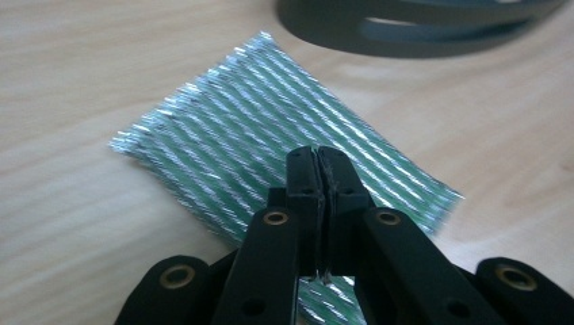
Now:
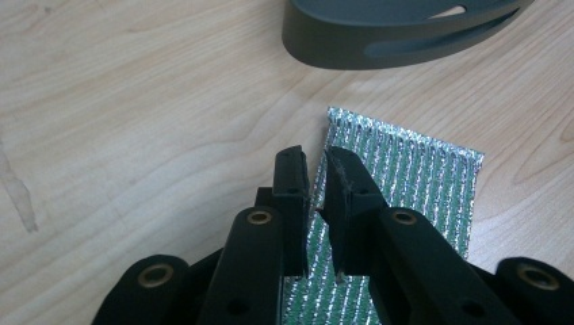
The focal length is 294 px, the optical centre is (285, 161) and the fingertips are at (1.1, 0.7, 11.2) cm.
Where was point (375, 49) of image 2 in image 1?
[372, 31]
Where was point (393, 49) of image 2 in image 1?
[393, 34]
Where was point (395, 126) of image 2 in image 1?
[382, 120]
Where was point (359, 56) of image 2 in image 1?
[353, 34]
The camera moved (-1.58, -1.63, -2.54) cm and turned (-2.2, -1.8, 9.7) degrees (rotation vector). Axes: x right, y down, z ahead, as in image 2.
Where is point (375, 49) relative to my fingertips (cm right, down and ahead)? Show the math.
Same point in image 1: (372, 31)
Lens distortion: small
Corrected for the turn = (372, 31) rotated by (2.2, 1.8, -9.7) degrees = (359, 2)
Disparity in y = 2 − 49 = -47 px
Pixels from centre = 2 − 161 = -159 px
Depth = (focal length × move down − pixels from centre × move ahead) / disparity = (294 × (-1.63) − (-159) × (-2.54)) / (-47) = (-479.22 − 403.86) / (-47) = -883.08 / (-47) = 18.8 cm
Right of the camera = (x − centre x) × depth / focal length = (375 − 285) × 18.8 / 294 = 5.8 cm
Down from the camera = (y − centre y) × depth / focal length = (49 − 161) × 18.8 / 294 = -7.2 cm
From the fingertips = (right, down, depth) − fingertips = (5.8, -7.2, 18.8) − (1.1, 0.7, 11.2) = (4.7, -7.9, 7.6) cm
If I closed now, would that point be between the fingertips? no
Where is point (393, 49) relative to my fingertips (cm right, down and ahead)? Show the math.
Same point in image 1: (393, 34)
Lens distortion: small
Corrected for the turn = (393, 34) rotated by (2.2, 1.8, -9.7) degrees = (381, 1)
Disparity in y = 1 − 49 = -48 px
Pixels from centre = 1 − 161 = -160 px
Depth = (focal length × move down − pixels from centre × move ahead) / disparity = (294 × (-1.63) − (-160) × (-2.54)) / (-48) = (-479.22 − 406.4) / (-48) = -885.62 / (-48) = 18.5 cm
Right of the camera = (x − centre x) × depth / focal length = (393 − 285) × 18.5 / 294 = 6.8 cm
Down from the camera = (y − centre y) × depth / focal length = (49 − 161) × 18.5 / 294 = -7.0 cm
From the fingertips = (right, down, depth) − fingertips = (6.8, -7.0, 18.5) − (1.1, 0.7, 11.2) = (5.7, -7.7, 7.3) cm
If I closed now, would that point be between the fingertips? no
